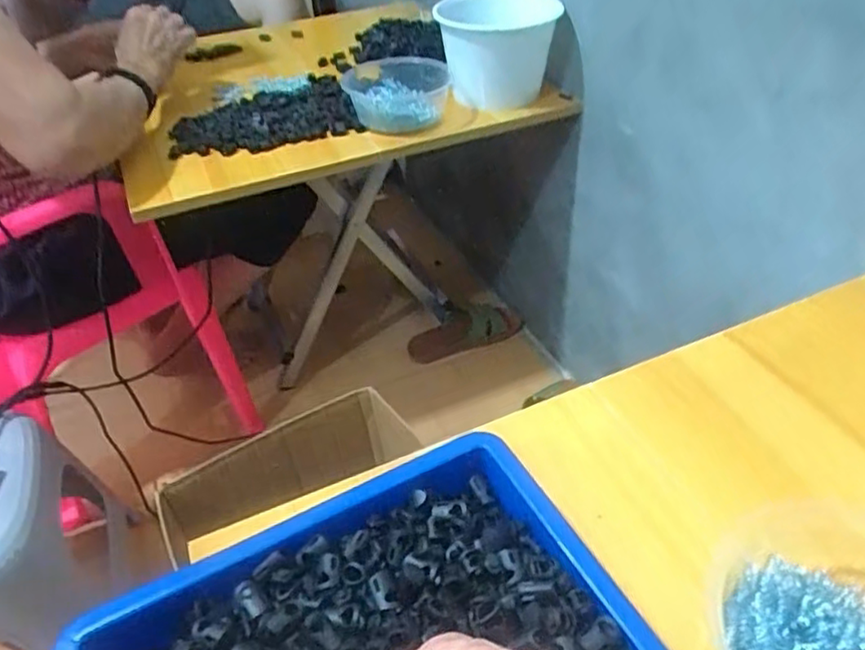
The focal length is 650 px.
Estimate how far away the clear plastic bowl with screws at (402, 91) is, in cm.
84.4
